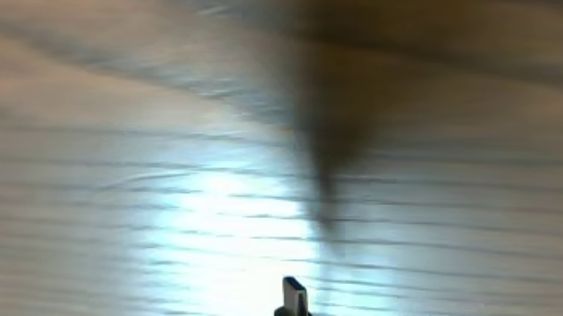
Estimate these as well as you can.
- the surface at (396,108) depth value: 0.11 m
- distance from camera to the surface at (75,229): 0.13 m
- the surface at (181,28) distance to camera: 0.11 m
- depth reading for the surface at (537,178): 0.11 m
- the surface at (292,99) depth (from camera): 0.11 m
